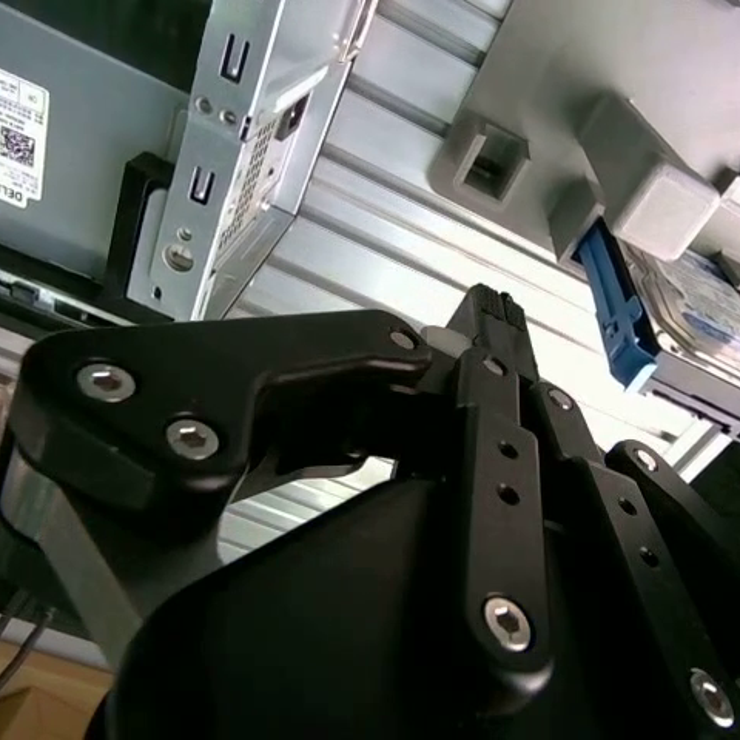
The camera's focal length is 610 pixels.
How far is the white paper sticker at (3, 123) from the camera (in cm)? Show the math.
Actual span: about 4.1 cm
Opposite edges: (3, 71), (3, 201)
Span in pixels = 201 - 71 = 130 px
Depth = focal length * actual span / span in pixels = 610 * 4.1 / 130 = 19.2 cm
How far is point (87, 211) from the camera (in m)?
0.199
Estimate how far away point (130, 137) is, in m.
0.185
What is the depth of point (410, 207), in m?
0.358
